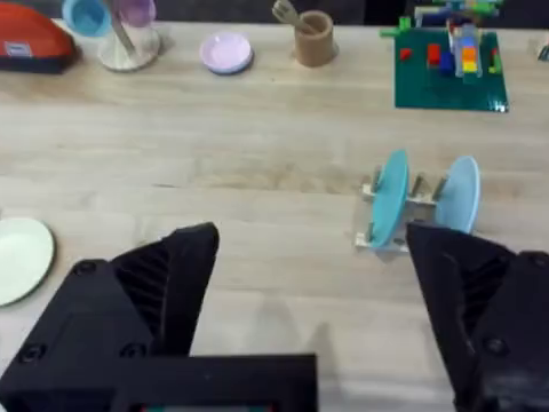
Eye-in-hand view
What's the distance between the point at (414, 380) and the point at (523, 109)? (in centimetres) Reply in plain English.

About 40.4 centimeters apart.

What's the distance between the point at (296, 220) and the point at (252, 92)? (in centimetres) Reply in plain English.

About 22.4 centimeters apart.

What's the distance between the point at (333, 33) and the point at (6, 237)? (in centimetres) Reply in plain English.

About 55.1 centimeters apart.

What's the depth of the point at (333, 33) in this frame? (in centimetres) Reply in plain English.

67.0 centimeters or so.

